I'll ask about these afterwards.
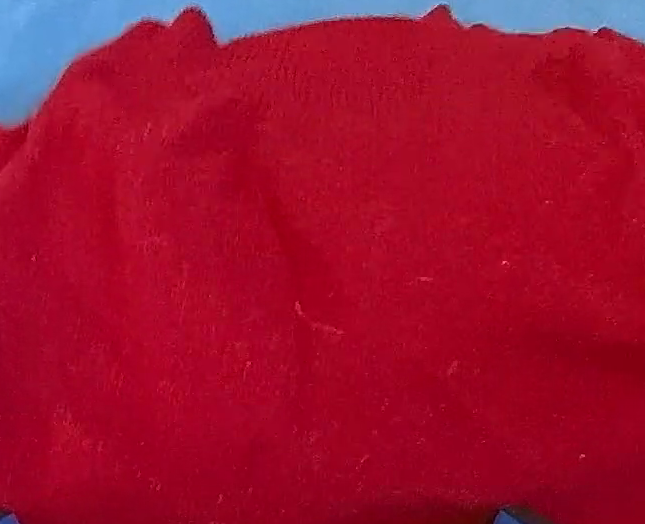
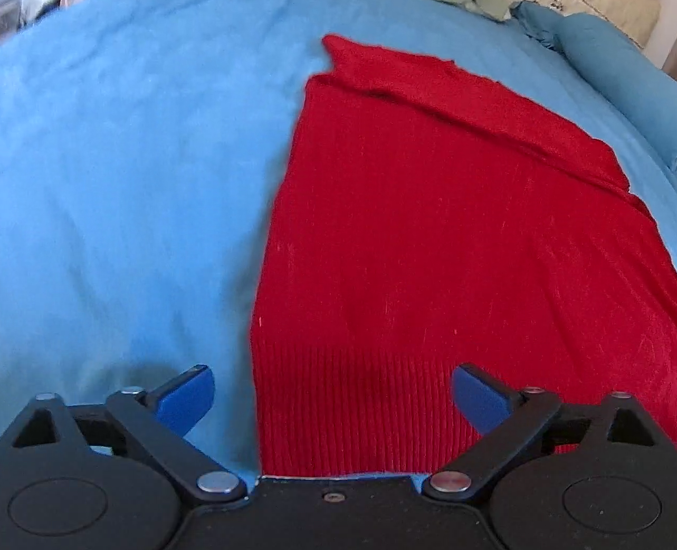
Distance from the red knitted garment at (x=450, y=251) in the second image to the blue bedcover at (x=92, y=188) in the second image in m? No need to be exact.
0.22 metres

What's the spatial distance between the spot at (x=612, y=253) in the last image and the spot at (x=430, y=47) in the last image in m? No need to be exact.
0.47 metres

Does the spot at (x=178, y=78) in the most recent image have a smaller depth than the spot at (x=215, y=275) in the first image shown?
no

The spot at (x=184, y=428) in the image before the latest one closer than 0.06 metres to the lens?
no

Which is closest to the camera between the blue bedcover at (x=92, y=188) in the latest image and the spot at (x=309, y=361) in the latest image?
the spot at (x=309, y=361) in the latest image

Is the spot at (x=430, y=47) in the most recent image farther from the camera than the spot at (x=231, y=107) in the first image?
yes

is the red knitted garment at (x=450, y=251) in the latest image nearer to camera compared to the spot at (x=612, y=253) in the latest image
yes

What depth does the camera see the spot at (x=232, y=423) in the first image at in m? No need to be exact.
0.15 metres

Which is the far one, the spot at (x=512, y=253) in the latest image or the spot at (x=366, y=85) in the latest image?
the spot at (x=366, y=85) in the latest image

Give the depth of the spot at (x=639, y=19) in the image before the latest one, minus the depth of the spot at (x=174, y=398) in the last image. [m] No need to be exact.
0.26 metres

